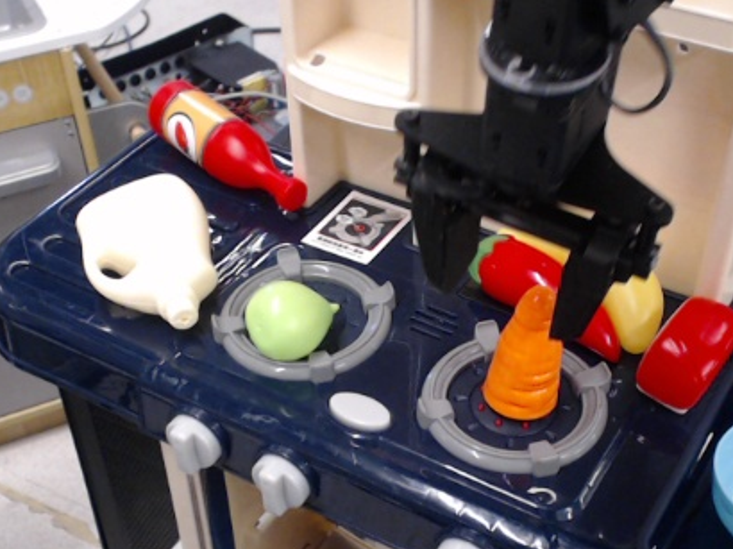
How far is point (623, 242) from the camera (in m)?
0.365
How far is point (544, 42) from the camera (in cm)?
31.5
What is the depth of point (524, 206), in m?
0.381
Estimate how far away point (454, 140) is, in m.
0.374
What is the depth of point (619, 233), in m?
0.364
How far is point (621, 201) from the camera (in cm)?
35.7
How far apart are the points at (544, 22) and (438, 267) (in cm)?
11.8
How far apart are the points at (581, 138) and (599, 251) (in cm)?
3.7
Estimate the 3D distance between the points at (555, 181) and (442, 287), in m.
0.078
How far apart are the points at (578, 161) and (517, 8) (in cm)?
6.7
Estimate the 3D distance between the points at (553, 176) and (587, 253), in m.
0.030
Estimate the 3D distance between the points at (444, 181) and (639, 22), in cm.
9.0
